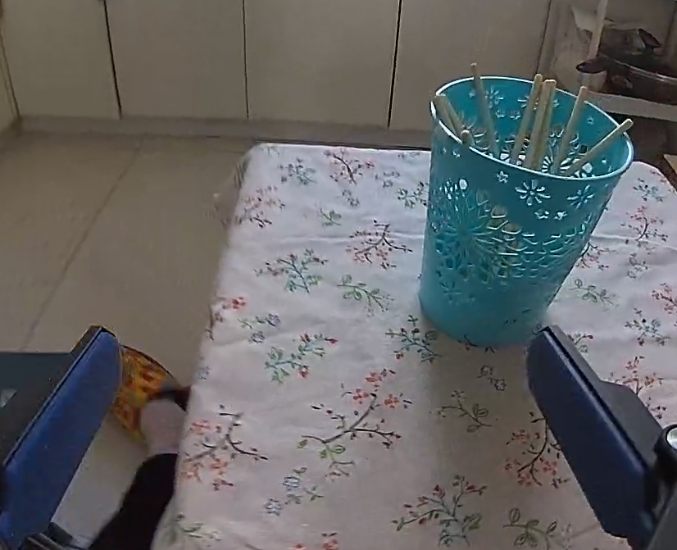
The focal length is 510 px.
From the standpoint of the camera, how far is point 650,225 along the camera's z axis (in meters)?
0.46

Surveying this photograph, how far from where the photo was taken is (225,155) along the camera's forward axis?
126.7cm

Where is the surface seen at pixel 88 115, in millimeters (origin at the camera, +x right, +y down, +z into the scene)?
(-705, -429, 1243)

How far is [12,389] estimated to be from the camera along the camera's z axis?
0.72 m

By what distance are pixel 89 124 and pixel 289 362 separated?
124.3 centimetres

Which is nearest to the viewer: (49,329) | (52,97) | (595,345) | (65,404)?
(65,404)

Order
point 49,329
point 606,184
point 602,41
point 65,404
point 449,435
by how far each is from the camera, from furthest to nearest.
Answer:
point 602,41
point 49,329
point 449,435
point 606,184
point 65,404

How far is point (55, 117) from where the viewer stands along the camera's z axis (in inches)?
49.14

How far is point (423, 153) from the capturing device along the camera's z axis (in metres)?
0.53

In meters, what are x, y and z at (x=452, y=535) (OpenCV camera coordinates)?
(0.063, 0.149, 0.253)

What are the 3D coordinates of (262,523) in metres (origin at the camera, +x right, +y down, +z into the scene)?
(-0.040, 0.139, 0.253)

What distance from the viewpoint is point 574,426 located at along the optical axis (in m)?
0.09

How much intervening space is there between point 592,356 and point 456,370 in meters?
0.11

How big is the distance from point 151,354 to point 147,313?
0.320 ft

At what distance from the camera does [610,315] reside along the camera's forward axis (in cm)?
37.5

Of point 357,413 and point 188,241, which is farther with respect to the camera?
point 188,241

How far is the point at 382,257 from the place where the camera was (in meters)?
0.41

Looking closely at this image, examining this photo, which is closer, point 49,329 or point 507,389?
point 507,389

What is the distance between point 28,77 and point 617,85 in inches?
59.50

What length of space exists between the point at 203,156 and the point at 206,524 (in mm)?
1144

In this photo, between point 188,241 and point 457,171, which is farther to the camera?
point 188,241

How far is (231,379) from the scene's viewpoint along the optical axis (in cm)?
31.9

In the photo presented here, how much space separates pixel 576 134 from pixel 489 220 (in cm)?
11.4
